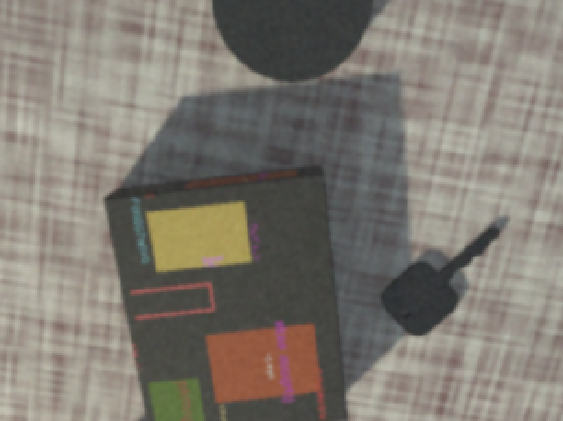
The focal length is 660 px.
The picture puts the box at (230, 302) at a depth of 25cm.
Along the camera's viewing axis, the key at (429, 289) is 27cm out.
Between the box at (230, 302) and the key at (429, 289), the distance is 8cm.
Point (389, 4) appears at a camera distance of 25cm.
